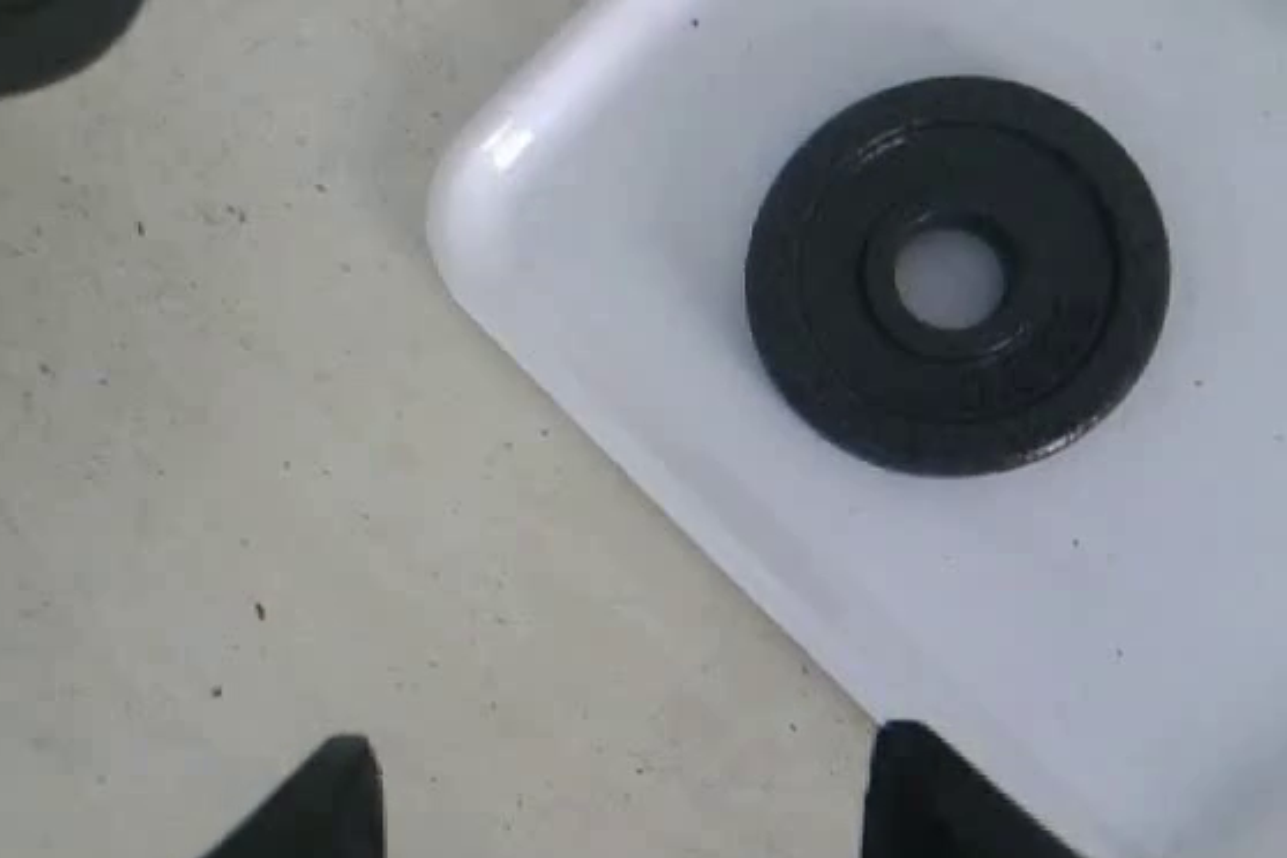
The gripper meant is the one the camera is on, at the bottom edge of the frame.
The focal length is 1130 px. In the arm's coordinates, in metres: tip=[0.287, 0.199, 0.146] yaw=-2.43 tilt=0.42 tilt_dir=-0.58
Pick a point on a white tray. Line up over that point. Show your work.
White tray: at (1126, 616)
Going straight down, the gripper lands at: (693, 681)
Error right in the image ≈ 0.097 m
Error up in the image ≈ 0.018 m
Image right, in the arm's axes = (cos(yaw), sin(yaw)) = (cos(-2.43), sin(-2.43)) = (-0.757, -0.653)
Image up, in the arm's axes = (-sin(yaw), cos(yaw)) = (0.653, -0.757)
Move = error right × image right + error up × image up = 0.097 × (-0.757, -0.653) + 0.018 × (0.653, -0.757) = (-0.062, -0.077) m
Goal = tip + move = (0.287, 0.199) + (-0.062, -0.077) = (0.225, 0.122) m
Distance to move = √((-0.062)² + (-0.077)²) = 0.099 m
Lined up before the move (within 0.02 m)? 0.099 ≥ 0.02, so no
